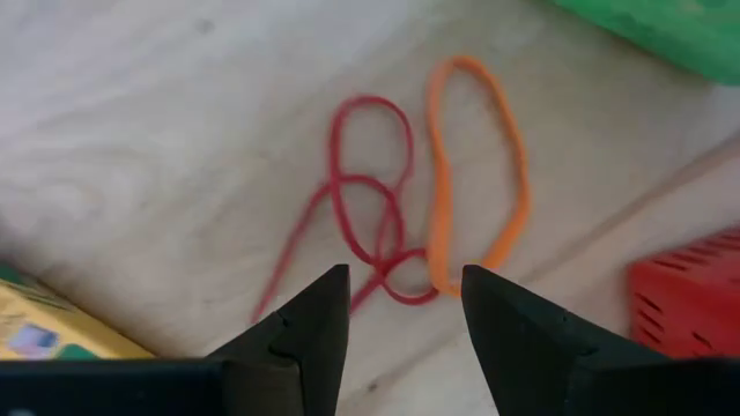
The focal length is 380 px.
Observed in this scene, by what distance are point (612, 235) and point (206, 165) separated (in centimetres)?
14.3

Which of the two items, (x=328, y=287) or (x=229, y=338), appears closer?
(x=328, y=287)

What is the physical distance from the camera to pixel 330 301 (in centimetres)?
8.0

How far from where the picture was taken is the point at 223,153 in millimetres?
112

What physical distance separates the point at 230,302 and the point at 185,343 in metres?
0.021

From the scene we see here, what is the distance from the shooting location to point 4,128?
0.102 metres

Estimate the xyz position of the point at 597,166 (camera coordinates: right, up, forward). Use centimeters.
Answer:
(7.9, 1.6, 13.1)

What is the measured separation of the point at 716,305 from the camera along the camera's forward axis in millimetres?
104

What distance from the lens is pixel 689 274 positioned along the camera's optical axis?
11.8 centimetres

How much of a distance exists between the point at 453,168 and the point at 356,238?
0.039 m

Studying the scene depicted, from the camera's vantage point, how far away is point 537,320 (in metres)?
0.070

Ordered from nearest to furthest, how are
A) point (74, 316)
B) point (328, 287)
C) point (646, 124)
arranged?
1. point (328, 287)
2. point (74, 316)
3. point (646, 124)

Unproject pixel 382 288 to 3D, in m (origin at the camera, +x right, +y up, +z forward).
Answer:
(0.003, -0.027, 0.131)

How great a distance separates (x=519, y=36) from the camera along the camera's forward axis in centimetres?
11.6

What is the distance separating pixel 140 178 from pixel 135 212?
0.010m

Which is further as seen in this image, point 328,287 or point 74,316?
point 74,316

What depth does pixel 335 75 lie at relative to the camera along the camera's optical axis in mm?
111

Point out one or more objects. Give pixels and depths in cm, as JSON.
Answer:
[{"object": "yellow packet", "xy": [34, 333], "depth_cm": 10.4}]
